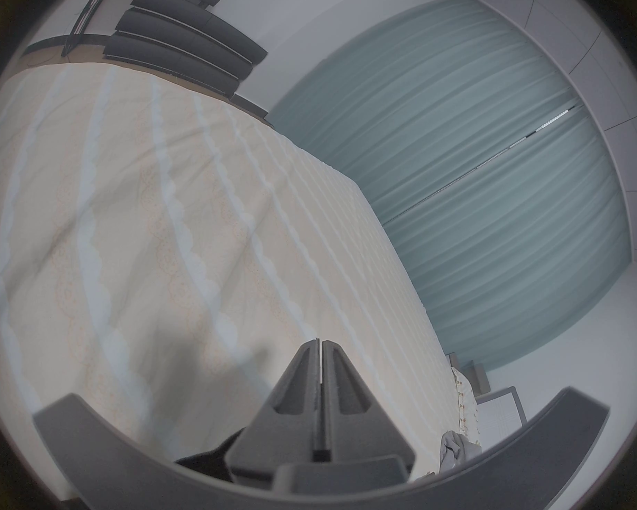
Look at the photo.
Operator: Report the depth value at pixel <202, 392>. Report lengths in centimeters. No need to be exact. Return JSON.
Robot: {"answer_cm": 9}
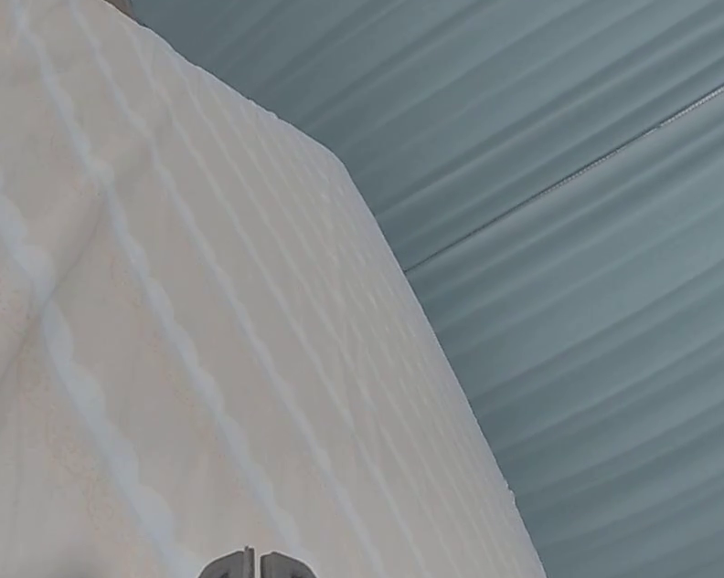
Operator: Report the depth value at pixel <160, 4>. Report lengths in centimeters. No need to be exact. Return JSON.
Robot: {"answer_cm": 154}
